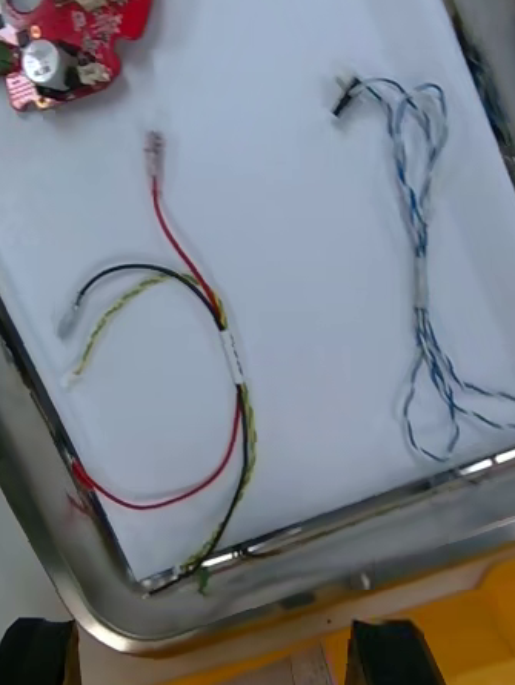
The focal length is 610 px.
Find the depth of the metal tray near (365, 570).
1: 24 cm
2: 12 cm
1
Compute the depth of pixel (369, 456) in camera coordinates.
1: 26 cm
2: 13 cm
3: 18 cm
1
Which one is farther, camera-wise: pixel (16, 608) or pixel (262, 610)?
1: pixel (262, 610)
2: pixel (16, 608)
2
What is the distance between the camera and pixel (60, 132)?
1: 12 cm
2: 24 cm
2
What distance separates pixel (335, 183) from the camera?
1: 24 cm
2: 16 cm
1
